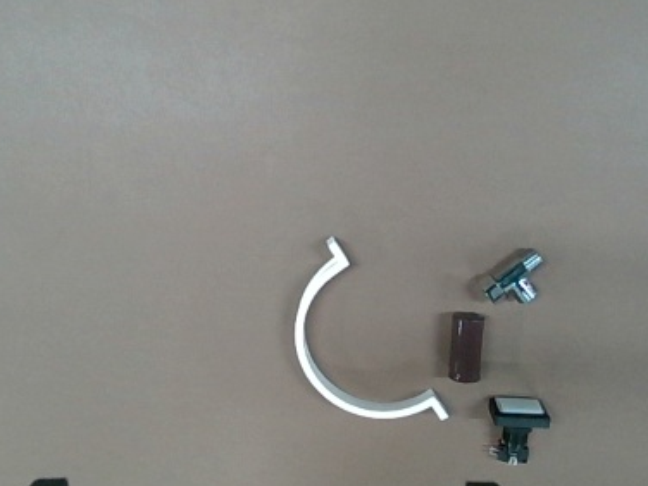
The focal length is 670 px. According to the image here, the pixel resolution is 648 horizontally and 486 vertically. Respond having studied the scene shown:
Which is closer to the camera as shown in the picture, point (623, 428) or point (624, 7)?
point (624, 7)

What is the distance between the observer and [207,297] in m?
0.638

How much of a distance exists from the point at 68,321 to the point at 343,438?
295mm

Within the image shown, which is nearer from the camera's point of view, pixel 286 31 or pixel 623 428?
pixel 286 31

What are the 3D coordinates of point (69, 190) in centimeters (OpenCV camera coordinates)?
(-24.1, -4.9, 62.7)

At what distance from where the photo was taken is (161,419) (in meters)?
0.658

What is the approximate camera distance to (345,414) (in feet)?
2.132

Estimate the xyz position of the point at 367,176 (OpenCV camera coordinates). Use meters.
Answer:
(0.040, -0.060, 0.616)

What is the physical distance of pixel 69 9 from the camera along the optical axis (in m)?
0.603

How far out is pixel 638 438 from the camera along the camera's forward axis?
64.3cm

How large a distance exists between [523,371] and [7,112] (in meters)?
0.543

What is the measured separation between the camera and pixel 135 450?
2.177 ft

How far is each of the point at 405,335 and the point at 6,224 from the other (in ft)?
1.305

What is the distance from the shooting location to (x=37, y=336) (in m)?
0.650

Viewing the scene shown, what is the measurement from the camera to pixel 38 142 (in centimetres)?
62.2

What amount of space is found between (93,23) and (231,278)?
263 millimetres

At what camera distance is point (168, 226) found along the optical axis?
0.629 meters

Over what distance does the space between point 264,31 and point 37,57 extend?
0.692 feet

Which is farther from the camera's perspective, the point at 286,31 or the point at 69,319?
the point at 69,319

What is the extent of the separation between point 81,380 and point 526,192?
0.465m

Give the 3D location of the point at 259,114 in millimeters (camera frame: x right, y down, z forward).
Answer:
(-59, -116, 611)
